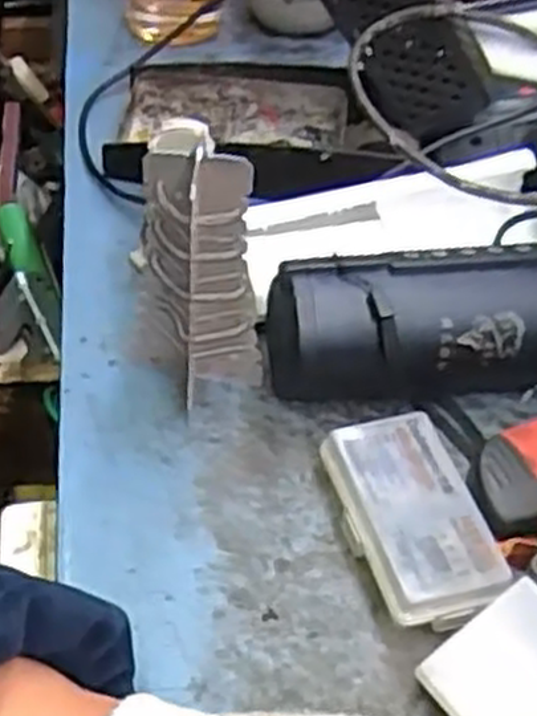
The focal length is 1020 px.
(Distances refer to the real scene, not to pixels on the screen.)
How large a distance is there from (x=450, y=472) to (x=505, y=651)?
0.247ft

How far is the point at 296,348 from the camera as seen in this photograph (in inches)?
16.02

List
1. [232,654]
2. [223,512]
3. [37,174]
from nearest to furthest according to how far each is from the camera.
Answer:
[232,654] < [223,512] < [37,174]

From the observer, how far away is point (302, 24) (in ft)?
2.056

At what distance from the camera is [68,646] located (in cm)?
29.7

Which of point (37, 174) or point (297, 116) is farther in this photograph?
point (37, 174)

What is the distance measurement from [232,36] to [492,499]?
1.231 ft

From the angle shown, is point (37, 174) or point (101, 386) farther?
point (37, 174)

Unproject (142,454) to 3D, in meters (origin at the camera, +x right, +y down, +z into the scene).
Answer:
(-0.052, 0.039, 0.414)

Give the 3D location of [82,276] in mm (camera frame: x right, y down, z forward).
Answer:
(-88, -38, 478)

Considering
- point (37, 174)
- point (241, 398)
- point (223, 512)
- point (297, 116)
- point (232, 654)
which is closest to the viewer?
point (232, 654)

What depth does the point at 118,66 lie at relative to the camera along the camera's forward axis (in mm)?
595

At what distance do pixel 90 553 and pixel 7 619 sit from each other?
11.0 cm

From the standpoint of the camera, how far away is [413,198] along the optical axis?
1.565 feet

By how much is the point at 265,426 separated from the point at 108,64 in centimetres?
28.4

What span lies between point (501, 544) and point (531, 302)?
0.105 m

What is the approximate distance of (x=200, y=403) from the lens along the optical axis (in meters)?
0.430

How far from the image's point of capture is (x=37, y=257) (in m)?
0.612

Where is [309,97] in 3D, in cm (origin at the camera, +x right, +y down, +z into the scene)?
(2.1, -13.8, 55.5)

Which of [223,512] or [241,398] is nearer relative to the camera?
[223,512]

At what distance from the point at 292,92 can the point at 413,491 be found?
25.8 centimetres

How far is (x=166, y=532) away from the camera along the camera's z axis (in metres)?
0.386

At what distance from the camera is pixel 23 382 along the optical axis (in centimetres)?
54.4
